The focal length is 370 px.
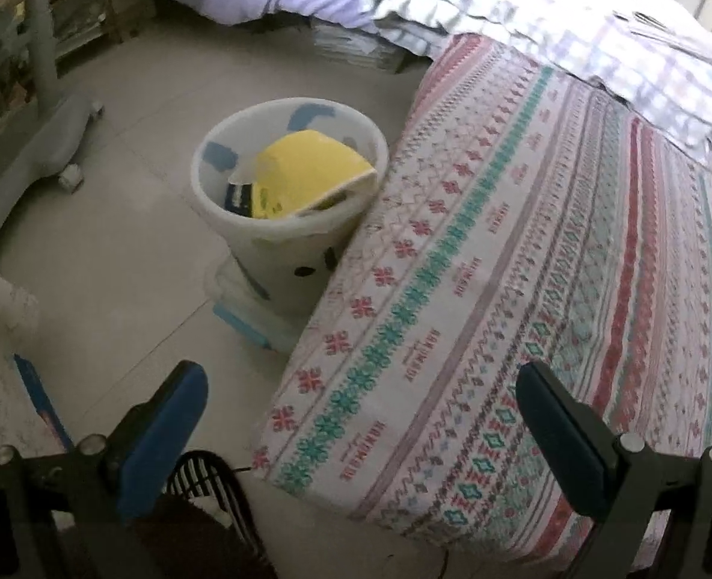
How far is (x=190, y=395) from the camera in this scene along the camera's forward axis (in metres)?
0.094

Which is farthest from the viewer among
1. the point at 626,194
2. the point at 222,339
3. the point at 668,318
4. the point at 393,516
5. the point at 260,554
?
the point at 222,339

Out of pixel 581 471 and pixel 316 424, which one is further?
pixel 316 424

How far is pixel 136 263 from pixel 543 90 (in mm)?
724

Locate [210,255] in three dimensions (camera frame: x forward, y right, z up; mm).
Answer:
(613, -256, 57)

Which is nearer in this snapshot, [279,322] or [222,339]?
[279,322]

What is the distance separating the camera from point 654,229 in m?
0.305

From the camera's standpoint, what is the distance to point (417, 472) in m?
0.192

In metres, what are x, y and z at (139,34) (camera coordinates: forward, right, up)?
(1.089, -0.933, 1.058)

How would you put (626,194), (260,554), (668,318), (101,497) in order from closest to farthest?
(101,497) → (668,318) → (626,194) → (260,554)

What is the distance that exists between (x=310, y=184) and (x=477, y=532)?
0.266 metres

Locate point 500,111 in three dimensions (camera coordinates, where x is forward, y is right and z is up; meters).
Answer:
(0.368, 0.166, 0.202)

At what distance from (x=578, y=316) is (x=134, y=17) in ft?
6.015

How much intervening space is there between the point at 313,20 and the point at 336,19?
0.841ft

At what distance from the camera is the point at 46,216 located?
621 millimetres

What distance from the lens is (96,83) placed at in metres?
0.895

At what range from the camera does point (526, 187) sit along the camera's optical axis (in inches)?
12.21

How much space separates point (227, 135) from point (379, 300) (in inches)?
9.67

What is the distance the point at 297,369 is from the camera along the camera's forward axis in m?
0.220

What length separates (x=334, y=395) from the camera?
0.212 metres

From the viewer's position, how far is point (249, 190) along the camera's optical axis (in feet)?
1.047

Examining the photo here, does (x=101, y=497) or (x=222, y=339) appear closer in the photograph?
(x=101, y=497)

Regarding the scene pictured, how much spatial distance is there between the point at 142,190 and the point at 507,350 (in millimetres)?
751
